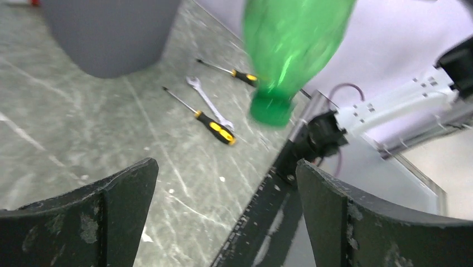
Q: how far are the fingertips from the screwdriver at pixel [217, 129] (mm)? 374 millimeters.
